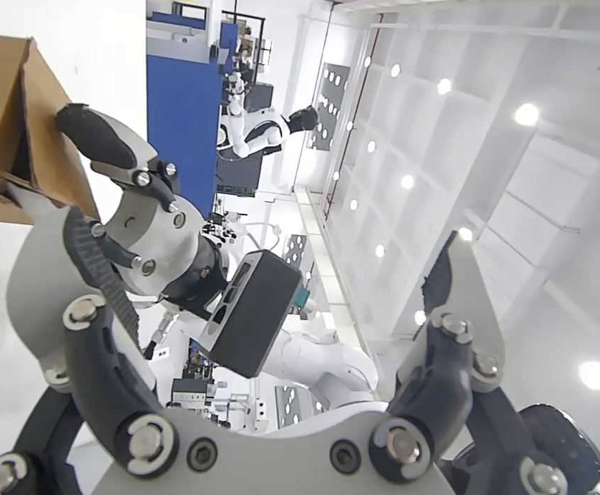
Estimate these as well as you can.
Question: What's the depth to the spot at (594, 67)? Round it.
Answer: About 6.8 meters.

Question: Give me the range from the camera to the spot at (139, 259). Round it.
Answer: About 0.2 meters.

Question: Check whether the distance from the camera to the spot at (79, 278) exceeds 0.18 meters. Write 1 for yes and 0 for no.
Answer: 0

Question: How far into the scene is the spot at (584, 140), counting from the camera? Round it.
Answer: About 7.0 meters.

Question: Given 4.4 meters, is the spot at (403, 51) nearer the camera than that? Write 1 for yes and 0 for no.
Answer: 0

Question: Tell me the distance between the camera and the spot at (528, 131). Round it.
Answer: About 7.9 meters.

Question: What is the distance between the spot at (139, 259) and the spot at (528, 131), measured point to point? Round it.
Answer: About 9.8 meters.

